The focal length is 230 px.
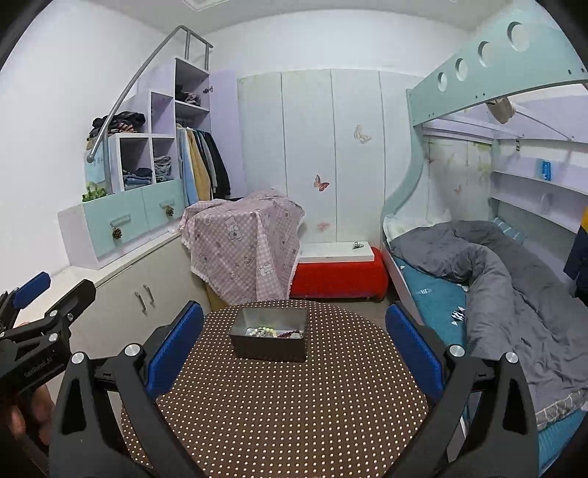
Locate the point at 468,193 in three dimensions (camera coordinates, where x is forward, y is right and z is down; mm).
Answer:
(1511, 1529, -410)

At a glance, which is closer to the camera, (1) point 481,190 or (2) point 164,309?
(2) point 164,309

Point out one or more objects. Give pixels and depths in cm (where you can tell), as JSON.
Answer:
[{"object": "red bench", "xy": [338, 274], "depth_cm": 158.4}, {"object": "pink checked cloth", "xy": [243, 246], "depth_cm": 119.1}, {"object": "grey quilt", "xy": [496, 272]}, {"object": "tin", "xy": [270, 338], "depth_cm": 37.5}]

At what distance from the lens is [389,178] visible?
1635mm

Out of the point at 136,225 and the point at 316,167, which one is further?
the point at 316,167

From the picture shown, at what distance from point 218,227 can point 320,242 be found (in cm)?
94.7

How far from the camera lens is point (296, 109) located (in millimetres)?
1568

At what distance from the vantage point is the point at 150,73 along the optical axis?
3.456ft

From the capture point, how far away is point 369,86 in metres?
1.41

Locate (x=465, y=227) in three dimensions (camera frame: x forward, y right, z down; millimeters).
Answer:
(1273, 1220, -94)

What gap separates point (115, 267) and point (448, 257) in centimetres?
164.3

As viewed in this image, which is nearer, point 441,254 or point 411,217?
point 441,254

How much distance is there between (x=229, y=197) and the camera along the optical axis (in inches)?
69.15

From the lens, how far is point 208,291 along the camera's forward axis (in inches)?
54.31

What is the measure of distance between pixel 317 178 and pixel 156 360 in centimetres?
177.1

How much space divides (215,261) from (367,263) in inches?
39.72

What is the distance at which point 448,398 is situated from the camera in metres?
0.04

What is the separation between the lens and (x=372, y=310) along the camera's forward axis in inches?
60.93
